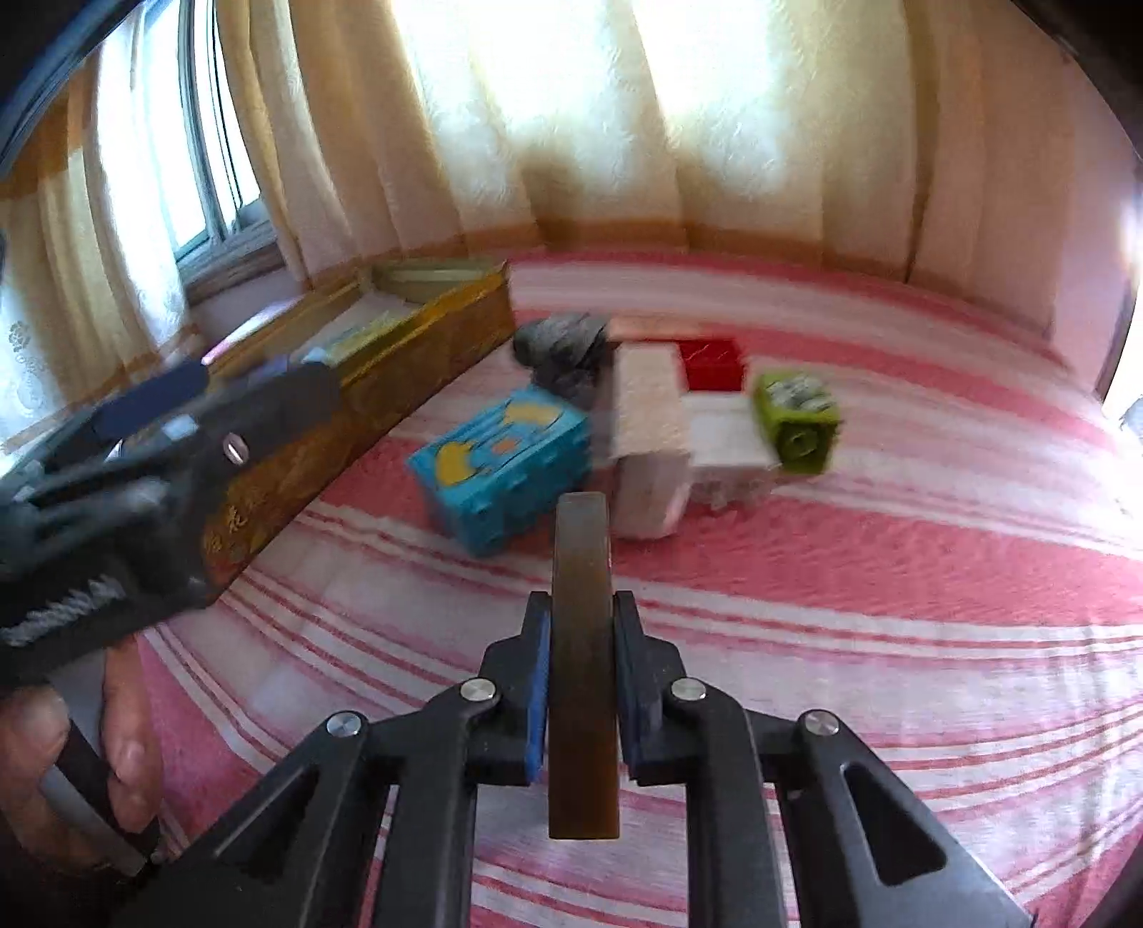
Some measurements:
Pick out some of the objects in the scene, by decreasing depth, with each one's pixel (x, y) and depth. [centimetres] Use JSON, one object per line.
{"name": "beige block", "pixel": [635, 328], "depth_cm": 25.3}
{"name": "brown cardboard box", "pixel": [394, 334], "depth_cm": 21.1}
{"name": "white toy block", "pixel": [732, 462], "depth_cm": 15.8}
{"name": "green toy block", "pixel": [800, 418], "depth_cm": 15.8}
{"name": "blue toy block", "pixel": [487, 480], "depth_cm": 15.0}
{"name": "white toy block", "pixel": [651, 454], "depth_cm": 13.6}

